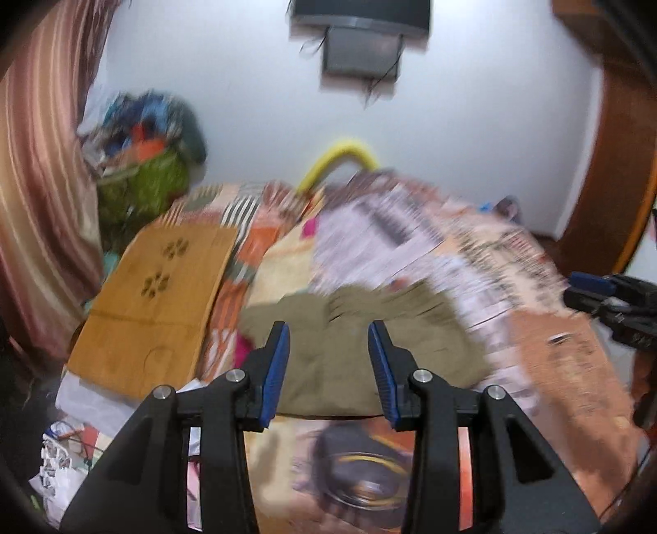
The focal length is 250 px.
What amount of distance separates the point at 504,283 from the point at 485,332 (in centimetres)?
13.3

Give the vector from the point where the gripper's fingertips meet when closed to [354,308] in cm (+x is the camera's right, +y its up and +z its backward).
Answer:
(3.3, -2.1, -19.4)

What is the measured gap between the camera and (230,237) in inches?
25.34

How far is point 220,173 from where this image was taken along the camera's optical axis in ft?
4.657

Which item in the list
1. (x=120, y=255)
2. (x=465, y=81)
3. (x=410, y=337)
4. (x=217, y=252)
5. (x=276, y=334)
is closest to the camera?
(x=276, y=334)

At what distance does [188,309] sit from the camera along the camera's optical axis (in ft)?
1.457

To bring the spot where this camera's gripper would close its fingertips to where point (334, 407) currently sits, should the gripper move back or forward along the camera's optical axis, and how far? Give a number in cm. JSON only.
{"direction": "forward", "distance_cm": 10.9}

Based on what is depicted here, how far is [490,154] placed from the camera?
1349mm

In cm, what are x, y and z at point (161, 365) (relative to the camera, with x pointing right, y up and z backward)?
(-29.1, -17.3, -34.3)

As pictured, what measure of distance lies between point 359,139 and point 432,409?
1.501m

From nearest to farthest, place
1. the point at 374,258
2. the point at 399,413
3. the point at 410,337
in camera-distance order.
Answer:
the point at 399,413
the point at 410,337
the point at 374,258

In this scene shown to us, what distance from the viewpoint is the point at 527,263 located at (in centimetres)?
49.4

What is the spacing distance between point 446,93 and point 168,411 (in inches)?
66.27

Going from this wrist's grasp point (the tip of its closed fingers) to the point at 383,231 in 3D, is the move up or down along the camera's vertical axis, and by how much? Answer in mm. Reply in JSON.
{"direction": "up", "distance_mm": 118}

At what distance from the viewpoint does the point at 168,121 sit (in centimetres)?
98.4

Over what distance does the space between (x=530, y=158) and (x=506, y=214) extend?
534mm

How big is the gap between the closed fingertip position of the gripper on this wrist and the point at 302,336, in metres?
0.181

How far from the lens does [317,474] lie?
186 millimetres

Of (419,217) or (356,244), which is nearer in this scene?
(356,244)

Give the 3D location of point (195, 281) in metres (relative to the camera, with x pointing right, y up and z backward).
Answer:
(-0.296, -0.035, -0.504)

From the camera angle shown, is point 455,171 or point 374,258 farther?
point 455,171

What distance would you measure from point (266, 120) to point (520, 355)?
1.506m

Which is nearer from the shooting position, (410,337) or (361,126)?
(410,337)

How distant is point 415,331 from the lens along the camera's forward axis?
315mm

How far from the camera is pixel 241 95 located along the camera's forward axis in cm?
112.7

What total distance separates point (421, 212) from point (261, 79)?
1.167 m

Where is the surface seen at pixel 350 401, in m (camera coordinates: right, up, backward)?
(0.023, -0.145, -0.242)
